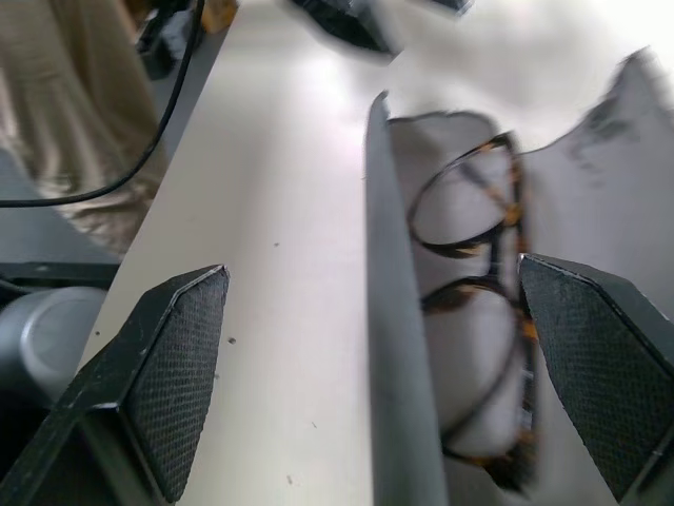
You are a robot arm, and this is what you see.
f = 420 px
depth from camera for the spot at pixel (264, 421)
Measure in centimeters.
About 13.7 cm from the camera.
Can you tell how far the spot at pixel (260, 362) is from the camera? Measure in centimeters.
The spot at pixel (260, 362) sits about 14.9 cm away.
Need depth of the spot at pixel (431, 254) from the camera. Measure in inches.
About 6.4 in from the camera.
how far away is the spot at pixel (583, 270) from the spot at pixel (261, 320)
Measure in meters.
My estimate is 0.111 m.
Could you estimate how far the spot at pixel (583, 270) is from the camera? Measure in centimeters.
Looks like 8.1 cm.
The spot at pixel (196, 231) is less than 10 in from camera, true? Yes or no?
yes
